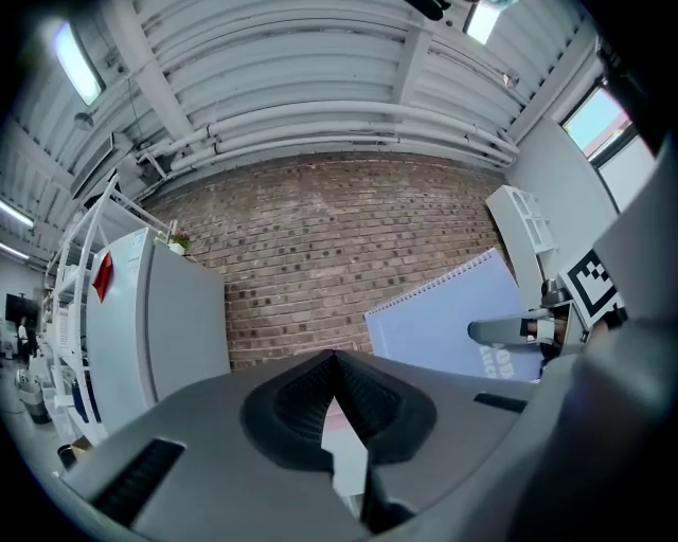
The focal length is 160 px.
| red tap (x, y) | Red tap not visible. |
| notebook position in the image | (x=455, y=317) |
